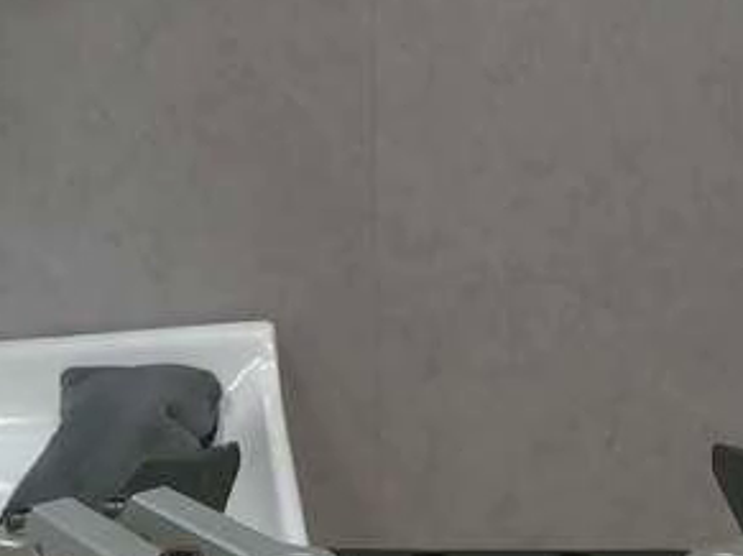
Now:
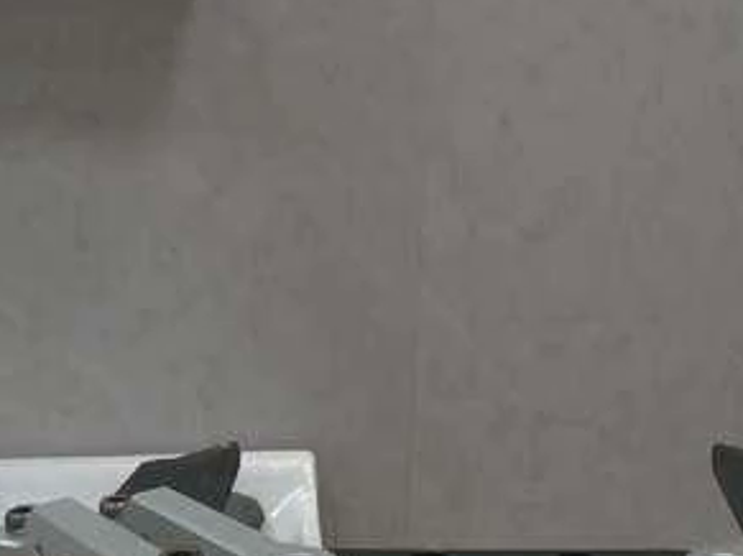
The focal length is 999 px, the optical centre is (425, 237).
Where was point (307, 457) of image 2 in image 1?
[266, 328]
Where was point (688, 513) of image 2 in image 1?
[676, 372]
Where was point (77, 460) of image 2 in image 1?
[19, 343]
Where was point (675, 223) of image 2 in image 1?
[650, 57]
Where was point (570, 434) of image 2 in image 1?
[548, 293]
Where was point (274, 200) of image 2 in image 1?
[210, 47]
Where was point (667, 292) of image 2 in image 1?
[645, 134]
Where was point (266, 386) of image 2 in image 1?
[218, 254]
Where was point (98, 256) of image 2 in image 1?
[20, 118]
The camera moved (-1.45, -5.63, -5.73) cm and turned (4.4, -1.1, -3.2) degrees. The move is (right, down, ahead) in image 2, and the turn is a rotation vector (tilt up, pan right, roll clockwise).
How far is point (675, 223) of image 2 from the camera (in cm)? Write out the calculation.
In image 1: (650, 57)
Lens distortion: small
With the camera's turn undone = (650, 57) rotated by (-4.4, 1.1, 3.2) degrees = (675, 148)
Shift in y = 148 - 223 = -75 px
Pixels from centre = 148 - 237 = -89 px
Depth = (focal length * move down - pixels from centre * move ahead) / shift = (999 * (-5.63) - (-89) * (-5.73)) / (-75) = (-5624.37 - 509.97) / (-75) = -6134.34 / (-75) = 81.8 cm
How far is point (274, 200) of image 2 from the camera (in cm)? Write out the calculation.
In image 1: (210, 47)
Lens distortion: small
With the camera's turn undone = (210, 47) rotated by (-4.4, 1.1, 3.2) degrees = (241, 115)
Shift in y = 115 - 200 = -85 px
Pixels from centre = 115 - 237 = -122 px
Depth = (focal length * move down - pixels from centre * move ahead) / shift = (999 * (-5.63) - (-122) * (-5.73)) / (-85) = (-5624.37 - 699.06) / (-85) = -6323.43 / (-85) = 74.4 cm
